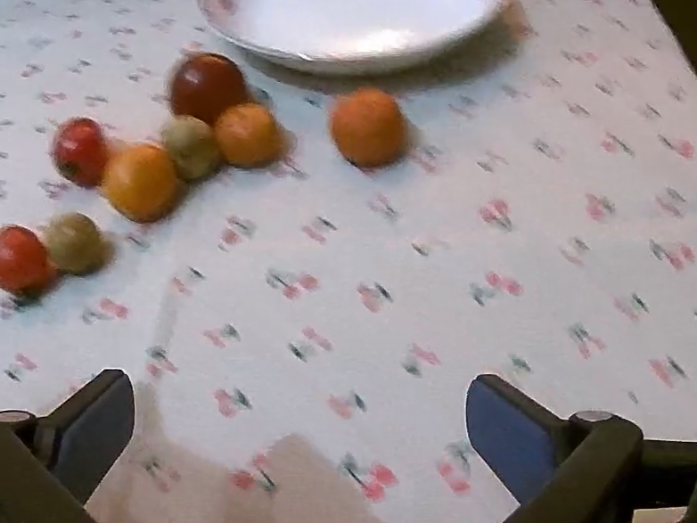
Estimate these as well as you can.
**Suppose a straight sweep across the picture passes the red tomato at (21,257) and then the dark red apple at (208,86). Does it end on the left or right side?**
right

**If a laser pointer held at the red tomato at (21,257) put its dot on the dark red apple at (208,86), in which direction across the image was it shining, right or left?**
right

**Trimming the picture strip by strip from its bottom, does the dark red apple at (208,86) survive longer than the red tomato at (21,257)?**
yes

